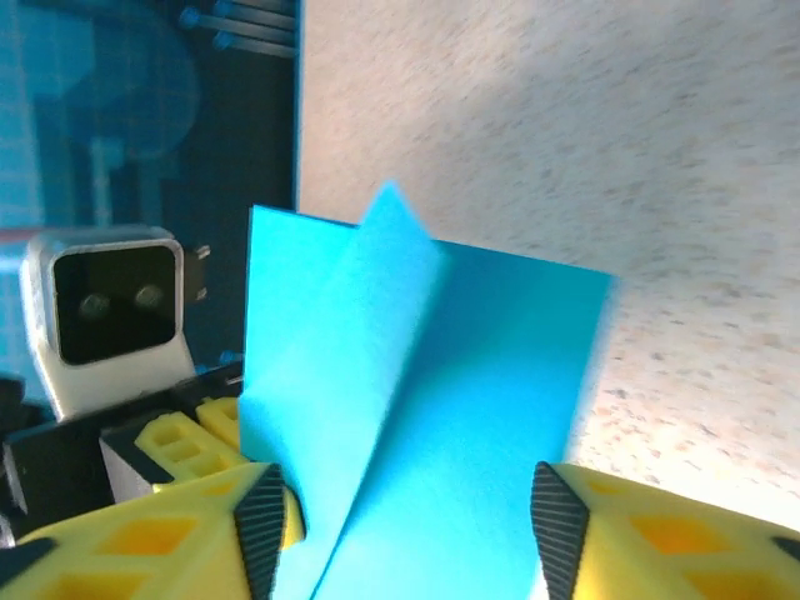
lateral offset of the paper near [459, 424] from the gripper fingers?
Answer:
11 mm right
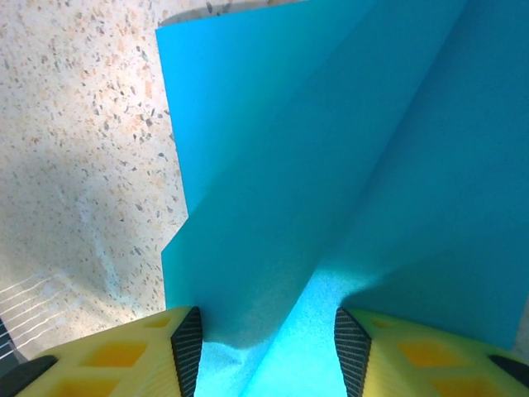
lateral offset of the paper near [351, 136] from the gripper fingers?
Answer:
17 mm right
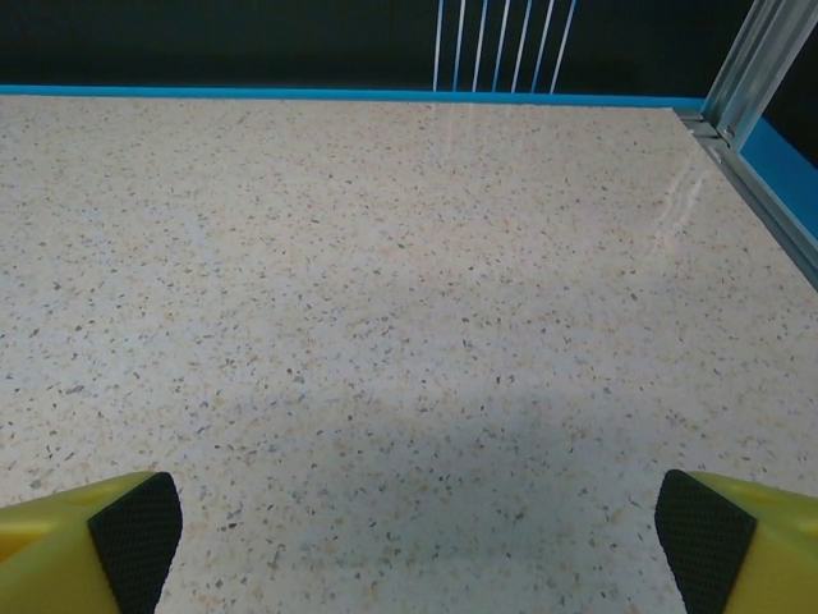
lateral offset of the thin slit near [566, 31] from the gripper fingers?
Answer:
127 mm right
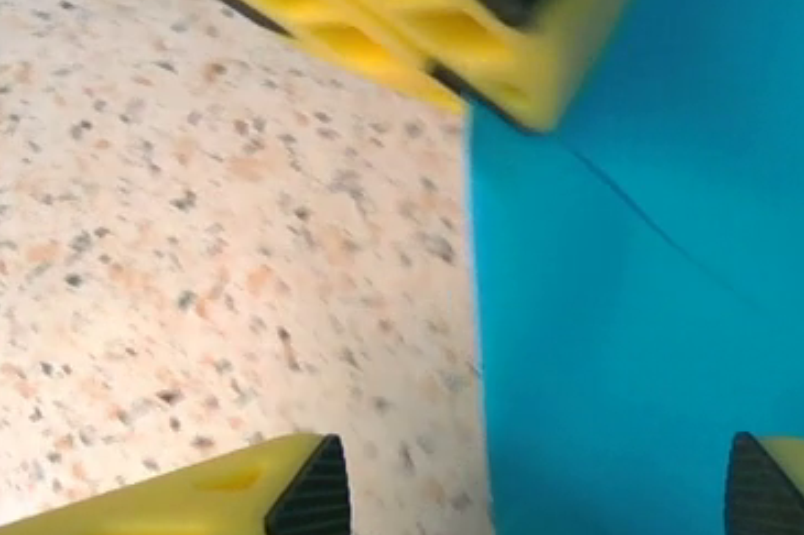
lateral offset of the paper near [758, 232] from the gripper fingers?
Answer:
38 mm right
